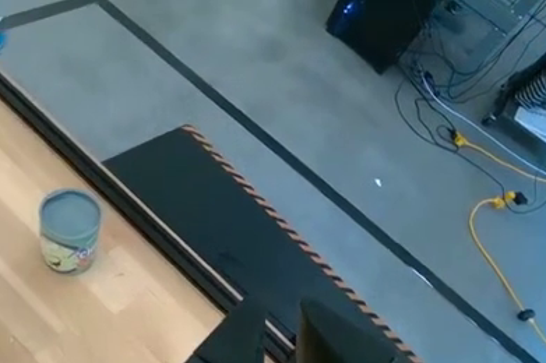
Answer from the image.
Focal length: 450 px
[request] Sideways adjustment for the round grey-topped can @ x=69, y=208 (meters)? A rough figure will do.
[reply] Close to 0.19 meters to the left.
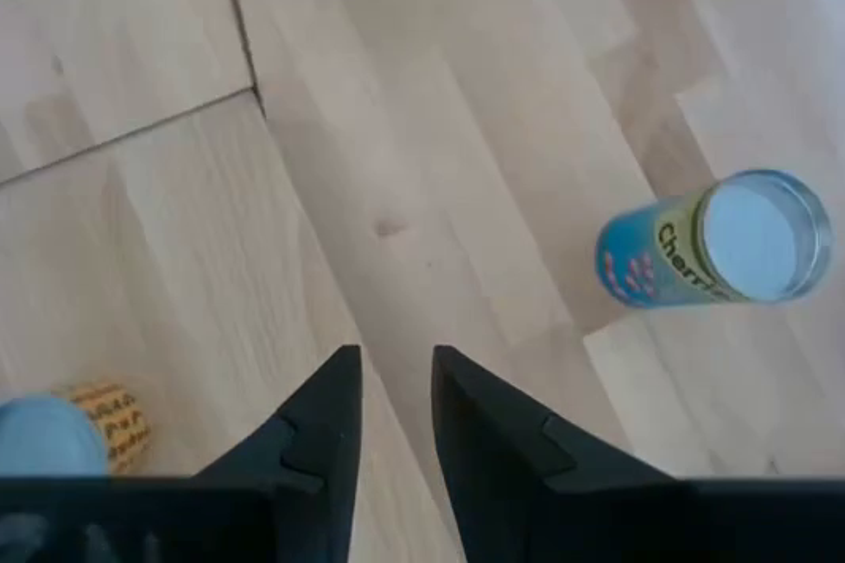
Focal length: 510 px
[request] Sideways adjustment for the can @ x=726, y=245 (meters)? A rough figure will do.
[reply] Close to 0.17 meters to the right.
